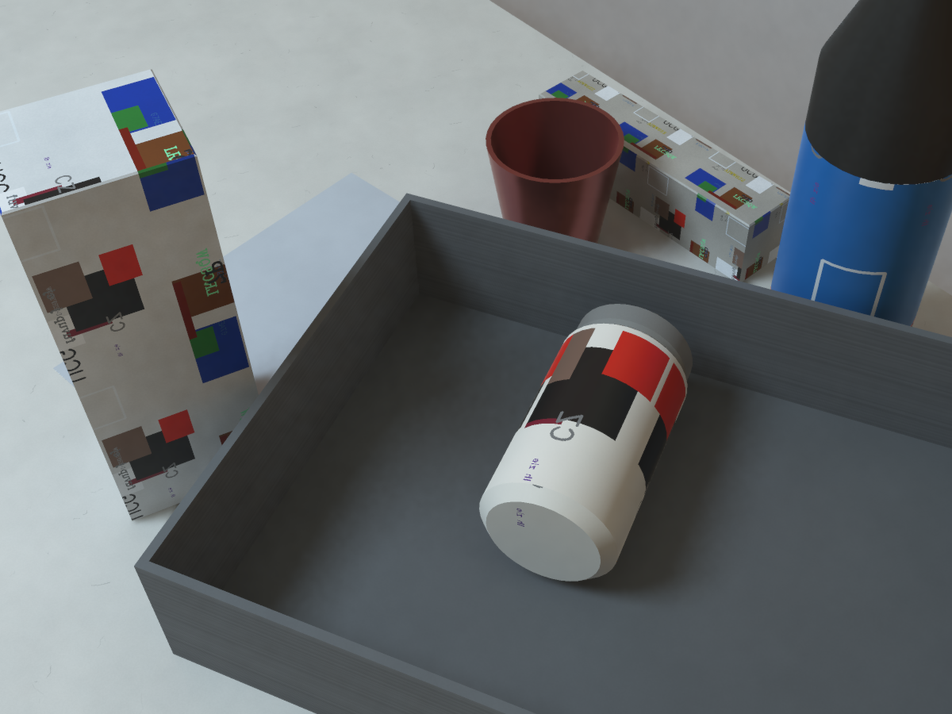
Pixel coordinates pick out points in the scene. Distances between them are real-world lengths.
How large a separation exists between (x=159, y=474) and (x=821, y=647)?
0.326 m

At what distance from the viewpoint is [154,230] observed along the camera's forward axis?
0.491 m

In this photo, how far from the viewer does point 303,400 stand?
23.54 inches

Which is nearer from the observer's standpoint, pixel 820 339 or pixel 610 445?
pixel 610 445

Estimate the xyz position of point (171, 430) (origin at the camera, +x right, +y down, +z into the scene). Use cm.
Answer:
(-14.6, 3.5, 57.4)

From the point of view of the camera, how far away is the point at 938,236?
0.571 meters

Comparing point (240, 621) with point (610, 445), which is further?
point (610, 445)

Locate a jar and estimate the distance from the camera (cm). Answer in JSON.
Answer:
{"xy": [589, 444], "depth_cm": 54.0}

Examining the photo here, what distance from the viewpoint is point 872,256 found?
0.566 m

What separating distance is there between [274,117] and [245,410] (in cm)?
31.6

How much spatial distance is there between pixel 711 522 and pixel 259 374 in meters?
0.261

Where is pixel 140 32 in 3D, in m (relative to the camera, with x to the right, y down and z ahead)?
(-0.257, -0.249, 0.914)

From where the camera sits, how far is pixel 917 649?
1.773ft

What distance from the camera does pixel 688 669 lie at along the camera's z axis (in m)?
0.537

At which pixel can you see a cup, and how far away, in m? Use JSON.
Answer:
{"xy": [555, 154], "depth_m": 0.729}

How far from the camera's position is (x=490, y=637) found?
0.551 m

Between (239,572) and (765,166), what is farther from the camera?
(765,166)

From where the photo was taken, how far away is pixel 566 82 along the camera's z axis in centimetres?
77.2

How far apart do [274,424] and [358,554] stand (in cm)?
7.6
